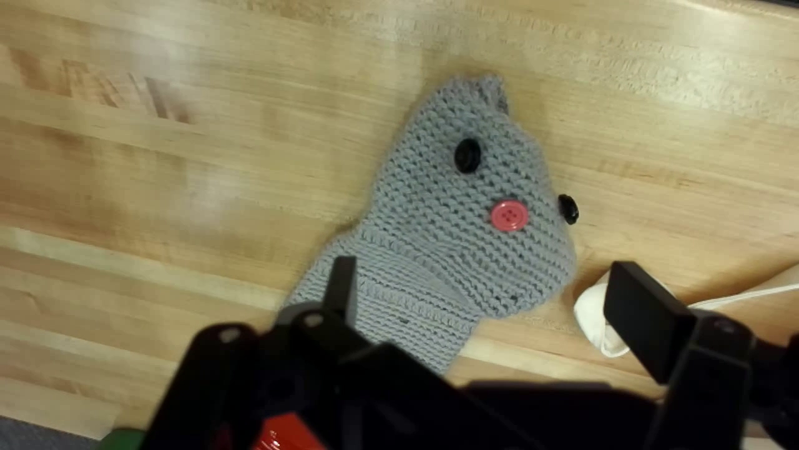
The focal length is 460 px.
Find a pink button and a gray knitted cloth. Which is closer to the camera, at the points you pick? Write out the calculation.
Pink button: pixel (509, 213), depth ≈ 24.0 cm
Gray knitted cloth: pixel (450, 270), depth ≈ 29.2 cm
Compare the depths: 24.0 < 29.2
Closer to the camera: pink button
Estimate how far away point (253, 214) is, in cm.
33.6
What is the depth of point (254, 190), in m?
0.324
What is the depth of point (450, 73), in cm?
25.8
